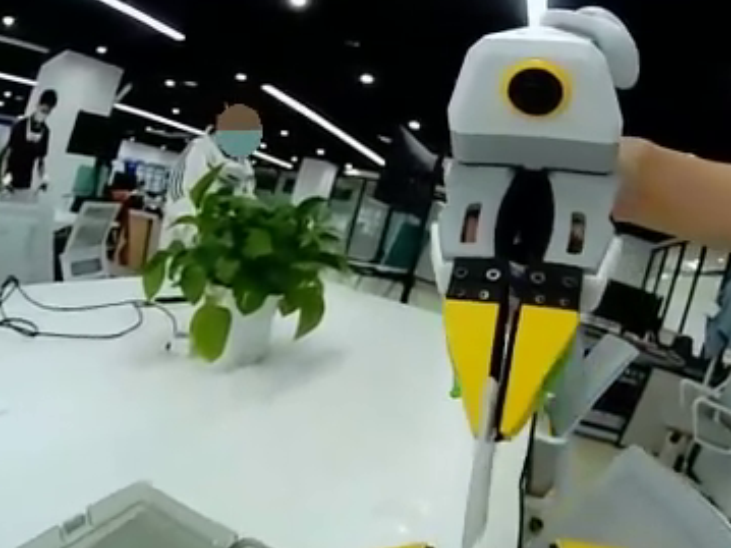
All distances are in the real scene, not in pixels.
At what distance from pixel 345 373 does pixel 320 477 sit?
0.368m

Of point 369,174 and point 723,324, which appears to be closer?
point 723,324

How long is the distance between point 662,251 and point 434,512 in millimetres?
5569

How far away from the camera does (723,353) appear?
6.530ft

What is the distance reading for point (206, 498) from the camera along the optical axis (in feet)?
1.130

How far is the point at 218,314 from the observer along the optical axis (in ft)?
2.094

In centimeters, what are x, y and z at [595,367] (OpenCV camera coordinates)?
(78.5, 31.0, 129.4)

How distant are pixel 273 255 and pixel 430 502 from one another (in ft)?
1.403

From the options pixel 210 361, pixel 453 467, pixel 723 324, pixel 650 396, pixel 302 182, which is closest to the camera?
pixel 453 467

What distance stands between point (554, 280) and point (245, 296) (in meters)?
0.587

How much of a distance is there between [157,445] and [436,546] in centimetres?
31.5

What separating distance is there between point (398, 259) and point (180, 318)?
4.577 feet

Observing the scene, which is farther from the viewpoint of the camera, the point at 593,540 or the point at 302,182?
the point at 302,182

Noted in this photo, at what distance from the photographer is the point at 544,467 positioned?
1.099 metres

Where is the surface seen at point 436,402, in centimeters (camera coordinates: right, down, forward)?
(12.5, 22.9, 73.8)

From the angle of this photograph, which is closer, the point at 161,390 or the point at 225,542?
the point at 225,542

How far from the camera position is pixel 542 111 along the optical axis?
0.526ft

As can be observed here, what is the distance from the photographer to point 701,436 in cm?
177.1

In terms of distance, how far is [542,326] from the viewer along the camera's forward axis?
0.133 metres

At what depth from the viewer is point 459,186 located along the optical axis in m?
0.193

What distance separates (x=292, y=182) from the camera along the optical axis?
5910 millimetres

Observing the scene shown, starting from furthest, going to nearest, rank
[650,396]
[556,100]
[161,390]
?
[650,396] → [161,390] → [556,100]

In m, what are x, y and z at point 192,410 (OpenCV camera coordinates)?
(-0.234, 0.160, 0.509)
